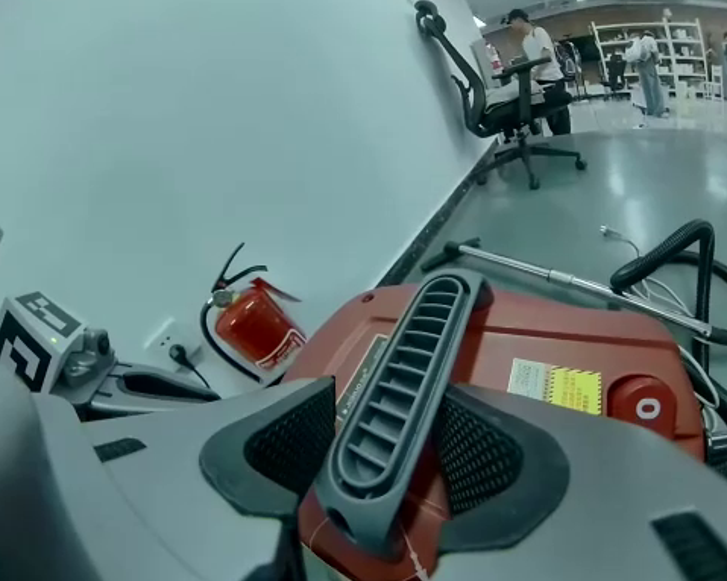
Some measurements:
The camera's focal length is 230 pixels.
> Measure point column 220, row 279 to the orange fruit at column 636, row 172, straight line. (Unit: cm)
I can't tell, because I don't see any orange fruit.
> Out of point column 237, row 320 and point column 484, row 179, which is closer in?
In the comparison between point column 237, row 320 and point column 484, row 179, the closer to the camera is point column 237, row 320.
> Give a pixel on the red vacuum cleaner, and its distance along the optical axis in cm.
column 563, row 334, 9.5cm
